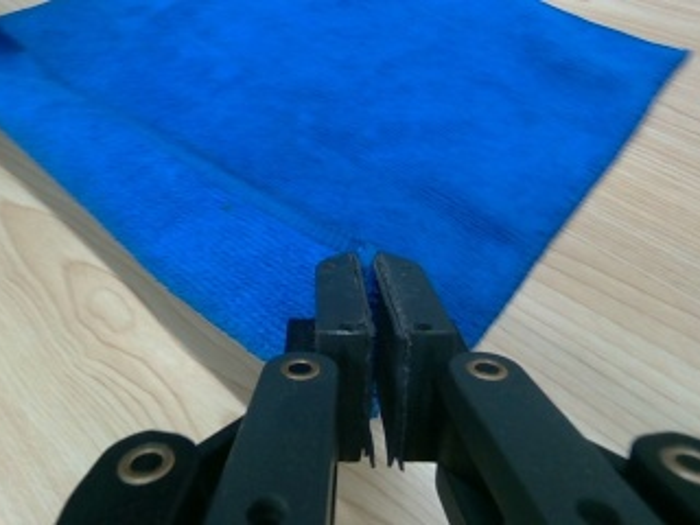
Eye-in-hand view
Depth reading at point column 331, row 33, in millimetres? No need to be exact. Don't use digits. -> Two hundred fifty-seven millimetres.
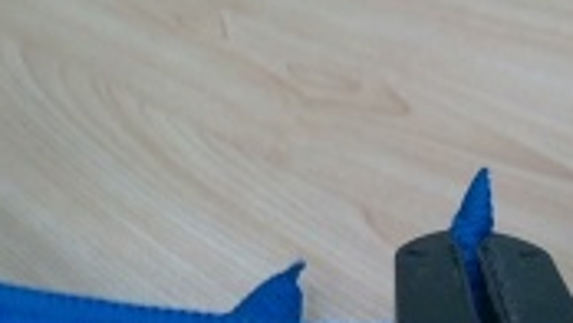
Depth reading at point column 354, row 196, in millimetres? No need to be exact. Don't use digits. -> Two hundred fifty-four millimetres.
